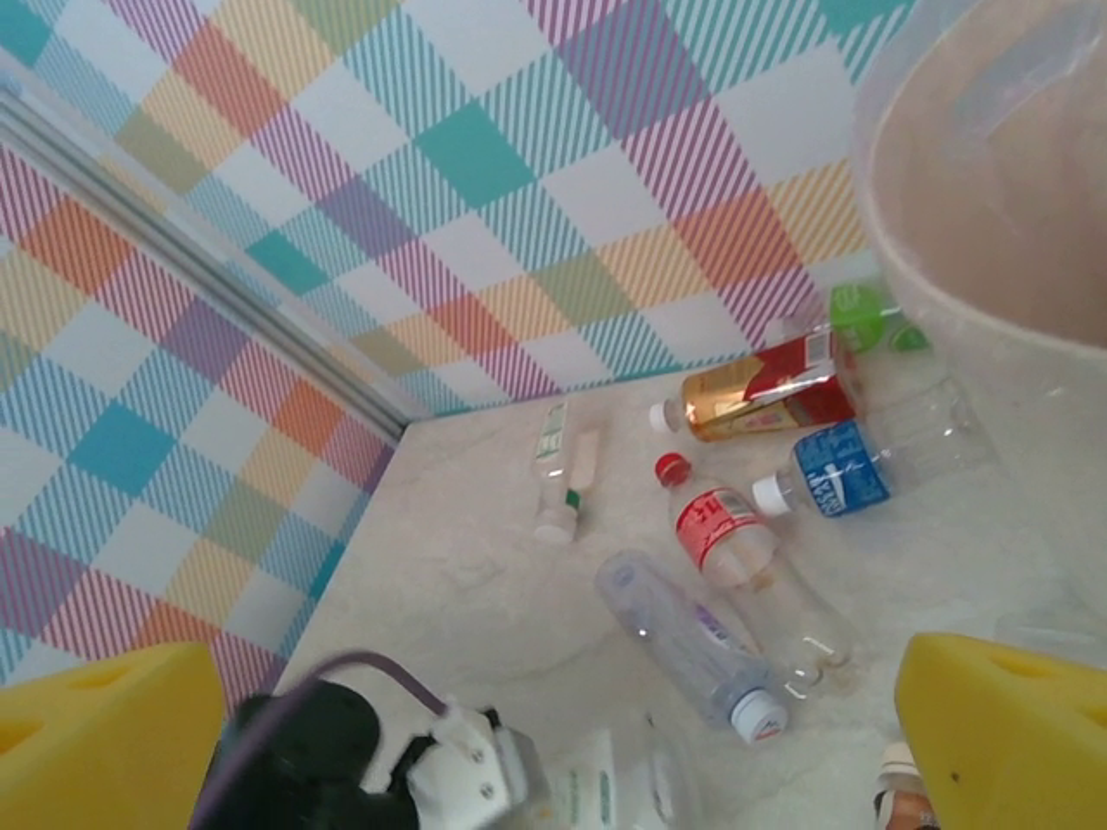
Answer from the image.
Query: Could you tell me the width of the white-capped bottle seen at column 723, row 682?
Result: approx. 51 mm
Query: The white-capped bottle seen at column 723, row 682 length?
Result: approx. 182 mm
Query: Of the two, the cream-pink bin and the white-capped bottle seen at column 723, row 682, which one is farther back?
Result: the white-capped bottle
